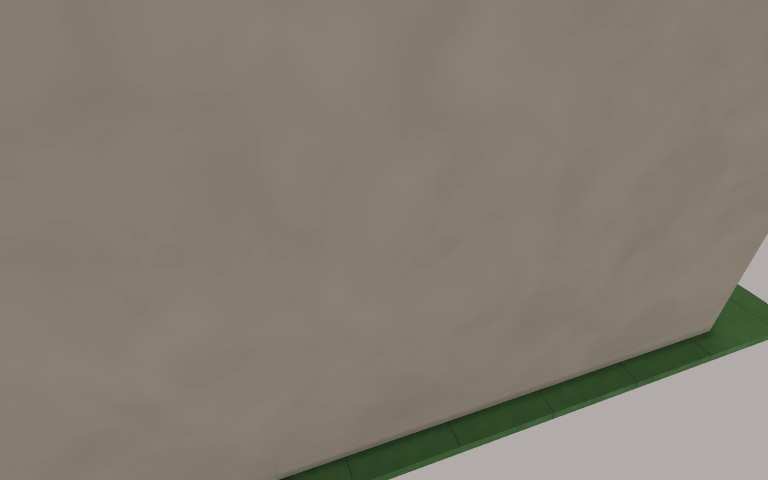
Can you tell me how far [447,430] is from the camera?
6.069ft

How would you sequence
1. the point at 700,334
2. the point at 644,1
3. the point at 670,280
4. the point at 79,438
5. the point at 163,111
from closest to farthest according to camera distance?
the point at 163,111 → the point at 644,1 → the point at 79,438 → the point at 670,280 → the point at 700,334

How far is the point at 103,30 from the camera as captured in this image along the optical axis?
0.757m

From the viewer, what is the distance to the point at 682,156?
1443 mm

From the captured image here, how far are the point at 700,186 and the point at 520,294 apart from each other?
0.743 metres

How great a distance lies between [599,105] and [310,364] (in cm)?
113.5

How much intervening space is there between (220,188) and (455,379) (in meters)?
1.181

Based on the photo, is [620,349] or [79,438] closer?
[79,438]

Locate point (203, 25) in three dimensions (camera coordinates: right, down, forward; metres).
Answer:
(-0.327, -0.388, 0.801)

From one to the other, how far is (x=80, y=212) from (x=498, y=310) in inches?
49.68

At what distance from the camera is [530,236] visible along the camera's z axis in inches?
55.54

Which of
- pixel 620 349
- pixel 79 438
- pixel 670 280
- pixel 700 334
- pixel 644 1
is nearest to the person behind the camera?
pixel 644 1

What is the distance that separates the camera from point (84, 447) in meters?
1.271

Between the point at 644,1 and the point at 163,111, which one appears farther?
the point at 644,1

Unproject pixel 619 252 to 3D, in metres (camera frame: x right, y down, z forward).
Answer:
(0.863, 0.046, 1.622)

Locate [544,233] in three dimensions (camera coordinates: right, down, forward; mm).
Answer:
(517, -21, 1425)

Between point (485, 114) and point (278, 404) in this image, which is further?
point (278, 404)

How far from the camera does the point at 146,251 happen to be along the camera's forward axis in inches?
39.54

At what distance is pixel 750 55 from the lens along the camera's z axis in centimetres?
129.5

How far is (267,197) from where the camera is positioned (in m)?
1.031

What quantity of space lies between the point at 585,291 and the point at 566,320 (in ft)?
0.484

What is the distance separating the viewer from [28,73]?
0.755 m

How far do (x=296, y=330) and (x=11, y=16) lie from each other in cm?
92.1
